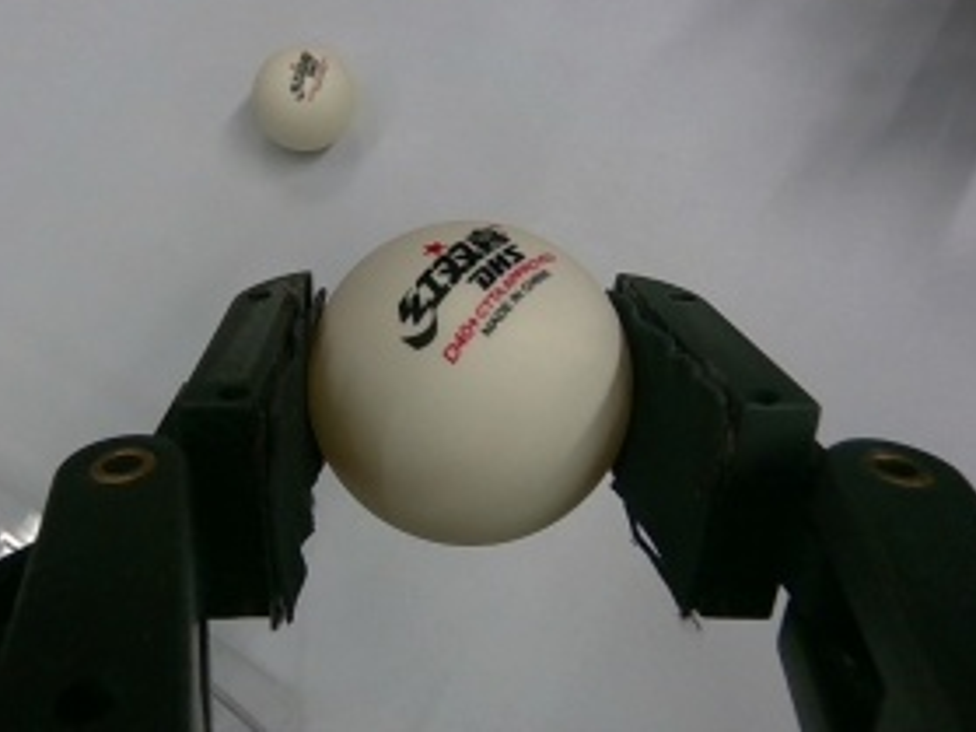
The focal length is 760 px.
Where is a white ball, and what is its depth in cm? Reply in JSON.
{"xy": [302, 89], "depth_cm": 27.9}
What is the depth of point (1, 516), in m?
0.27
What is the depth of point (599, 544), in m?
0.27
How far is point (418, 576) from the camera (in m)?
0.27
